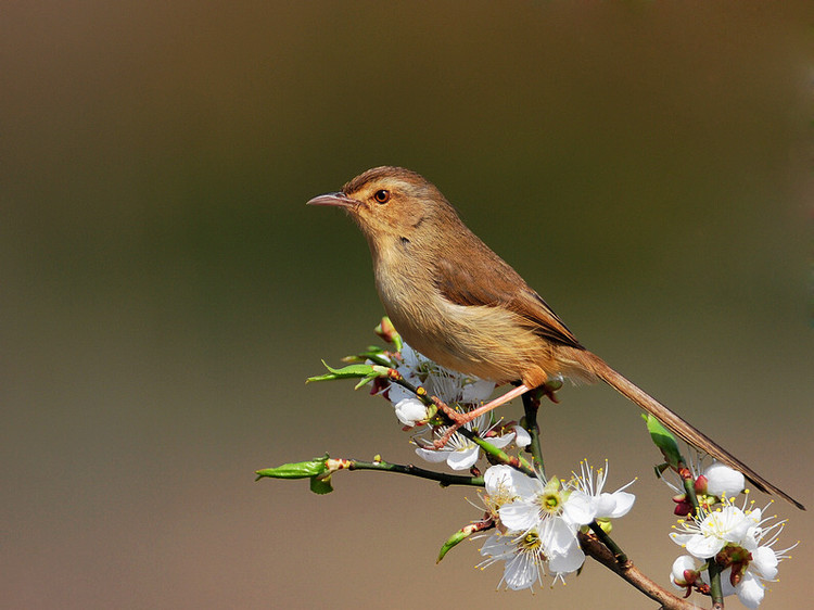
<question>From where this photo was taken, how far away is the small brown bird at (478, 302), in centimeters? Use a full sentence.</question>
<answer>From where the picture was taken, the small brown bird at (478, 302) is about 29 cm away.</answer>
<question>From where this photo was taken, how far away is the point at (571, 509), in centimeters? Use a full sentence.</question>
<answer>From where the picture was taken, the point at (571, 509) is about 20 cm away.</answer>
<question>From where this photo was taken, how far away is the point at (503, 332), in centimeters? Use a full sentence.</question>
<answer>From where the picture was taken, the point at (503, 332) is about 28 cm away.</answer>
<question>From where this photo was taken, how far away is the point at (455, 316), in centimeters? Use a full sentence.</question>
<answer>From where the picture was taken, the point at (455, 316) is about 29 cm away.</answer>
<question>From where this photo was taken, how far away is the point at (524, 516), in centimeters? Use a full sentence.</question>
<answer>From where the picture was taken, the point at (524, 516) is about 20 cm away.</answer>
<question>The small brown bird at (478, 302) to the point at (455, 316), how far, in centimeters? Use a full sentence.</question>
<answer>The point at (455, 316) lies at a distance from the small brown bird at (478, 302) of about 1 cm.</answer>
